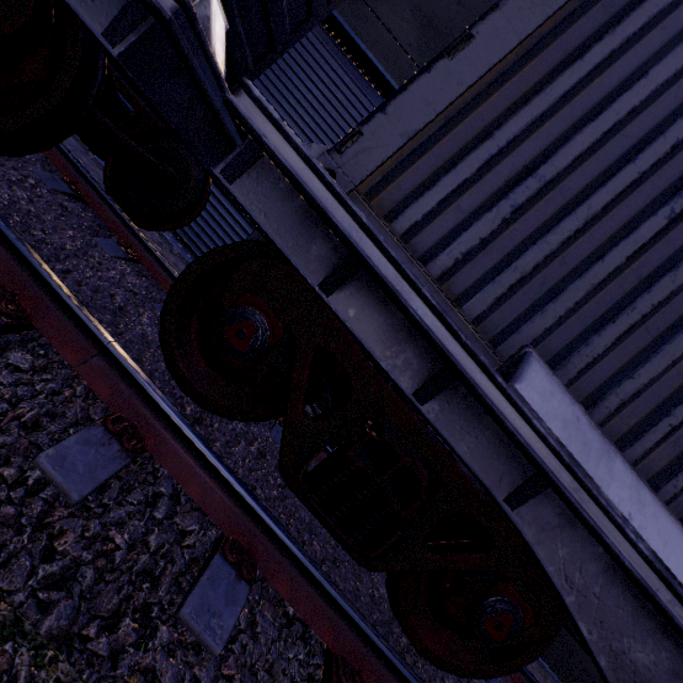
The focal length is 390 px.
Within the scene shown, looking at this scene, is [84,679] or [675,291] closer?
[84,679]

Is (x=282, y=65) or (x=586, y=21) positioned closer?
(x=586, y=21)

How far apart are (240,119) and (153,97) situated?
69 centimetres

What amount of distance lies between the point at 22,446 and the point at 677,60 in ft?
11.1

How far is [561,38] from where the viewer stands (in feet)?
6.47

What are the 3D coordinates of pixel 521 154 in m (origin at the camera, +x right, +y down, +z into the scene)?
(0.91, -0.95, 2.00)

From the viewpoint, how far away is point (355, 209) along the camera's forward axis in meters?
1.74

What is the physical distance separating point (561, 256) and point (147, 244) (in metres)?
3.56

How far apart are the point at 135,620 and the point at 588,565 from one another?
6.82 feet

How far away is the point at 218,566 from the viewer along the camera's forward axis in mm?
1670

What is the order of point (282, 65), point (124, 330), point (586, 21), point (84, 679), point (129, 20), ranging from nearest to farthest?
point (84, 679)
point (129, 20)
point (586, 21)
point (124, 330)
point (282, 65)

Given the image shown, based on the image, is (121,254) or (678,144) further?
(121,254)

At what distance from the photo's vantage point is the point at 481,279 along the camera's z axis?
2026 mm

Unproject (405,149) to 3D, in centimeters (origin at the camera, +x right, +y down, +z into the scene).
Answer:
(32, -96, 194)

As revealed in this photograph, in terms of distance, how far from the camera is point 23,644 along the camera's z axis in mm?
1064

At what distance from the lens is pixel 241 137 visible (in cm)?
198

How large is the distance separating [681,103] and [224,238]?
621cm

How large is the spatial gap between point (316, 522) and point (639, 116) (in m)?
3.19

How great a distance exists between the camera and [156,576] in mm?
1496

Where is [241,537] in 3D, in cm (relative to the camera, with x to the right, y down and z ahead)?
(-48, 93, 189)

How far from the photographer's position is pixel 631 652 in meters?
2.09

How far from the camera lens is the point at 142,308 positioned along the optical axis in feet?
10.3

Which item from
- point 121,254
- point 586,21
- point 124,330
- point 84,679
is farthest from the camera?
point 121,254
